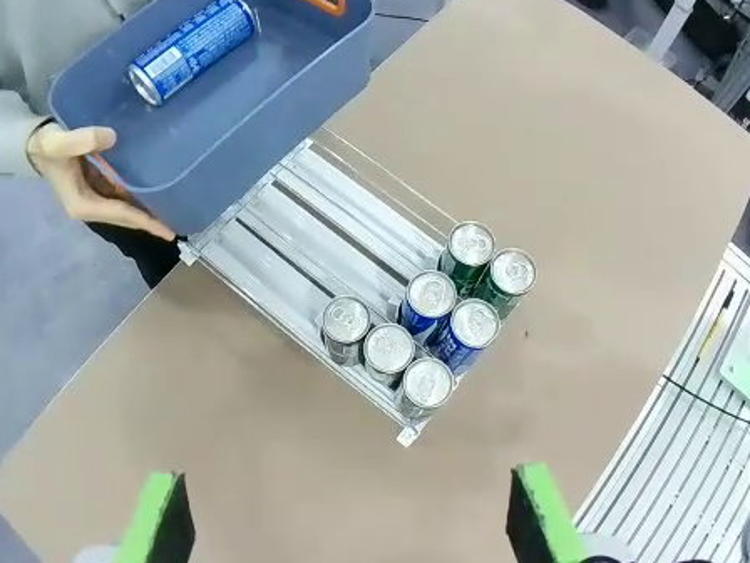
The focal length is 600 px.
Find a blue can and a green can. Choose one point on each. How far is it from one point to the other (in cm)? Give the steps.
Blue can: pixel (223, 25), depth ≈ 55.5 cm
Green can: pixel (469, 248), depth ≈ 62.9 cm
Gap across the image ≈ 33.6 cm
Depth gap = 62.9 - 55.5 = 7.4 cm
Distance = sqrt(gap across the image^2 + depth gap^2) = sqrt(33.6^2 + 7.4^2) = 34.4 cm
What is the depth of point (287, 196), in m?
0.804
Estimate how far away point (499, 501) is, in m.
0.680
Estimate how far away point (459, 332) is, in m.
0.599
